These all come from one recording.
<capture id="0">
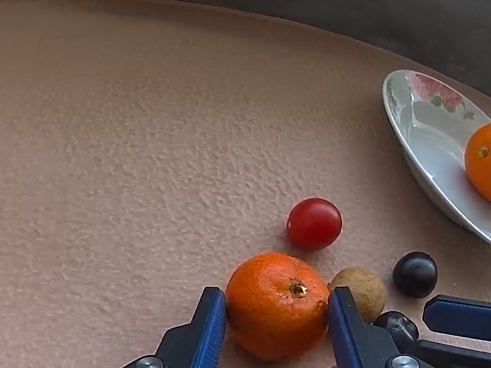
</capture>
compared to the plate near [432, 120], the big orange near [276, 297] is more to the left in this shot.
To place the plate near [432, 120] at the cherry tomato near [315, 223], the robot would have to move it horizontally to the left in the image.
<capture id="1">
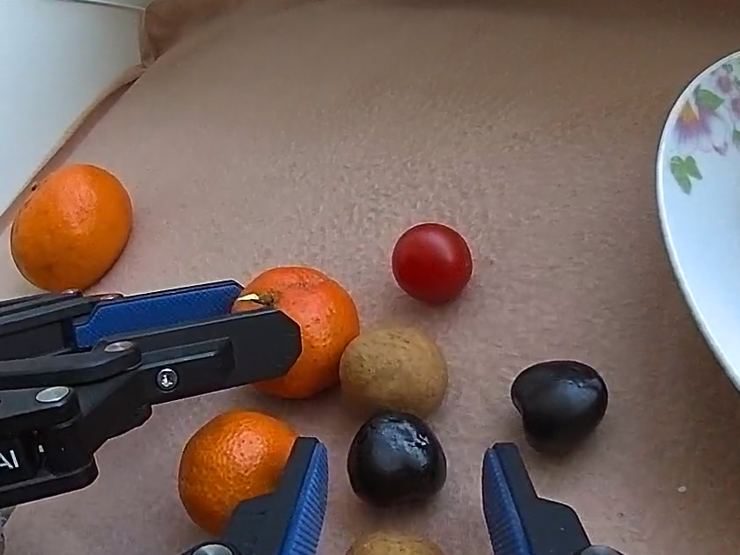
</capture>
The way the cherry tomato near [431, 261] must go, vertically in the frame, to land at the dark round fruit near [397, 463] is down.
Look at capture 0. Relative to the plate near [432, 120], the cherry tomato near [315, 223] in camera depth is closer.
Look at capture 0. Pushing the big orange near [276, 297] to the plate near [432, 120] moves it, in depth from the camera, farther
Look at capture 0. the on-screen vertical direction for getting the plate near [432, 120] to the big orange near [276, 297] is down
